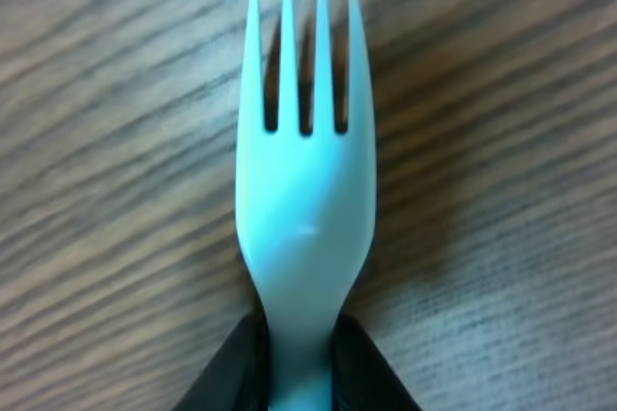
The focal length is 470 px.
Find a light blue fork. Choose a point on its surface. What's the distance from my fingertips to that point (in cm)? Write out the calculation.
Where the fingertips would meet: at (291, 342), depth: about 9.5 cm
Light blue fork: at (304, 174), depth: about 8.4 cm
Ahead = object depth - fingertip depth = 8.4 - 9.5 = -1.1 cm
Right of the fingertips: about 0.2 cm
Down from the fingertips: about -3.4 cm
Distance = sqrt(ahead^2 + right^2 + down^2) = sqrt((-1.1)^2 + 0.2^2 + (-3.4)^2) = 3.6 cm
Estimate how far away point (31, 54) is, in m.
0.091
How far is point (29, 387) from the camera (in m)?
0.114
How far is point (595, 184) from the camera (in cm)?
8.7
